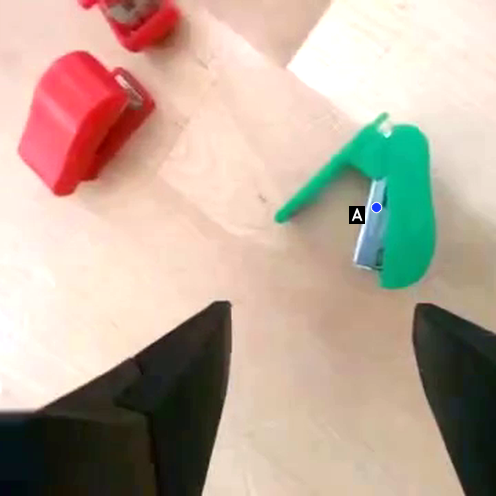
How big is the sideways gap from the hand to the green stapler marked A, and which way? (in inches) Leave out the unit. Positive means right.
+0.5
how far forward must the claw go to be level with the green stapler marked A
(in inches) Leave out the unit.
0.4
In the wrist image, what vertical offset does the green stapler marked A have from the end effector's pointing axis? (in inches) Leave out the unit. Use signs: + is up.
+1.0
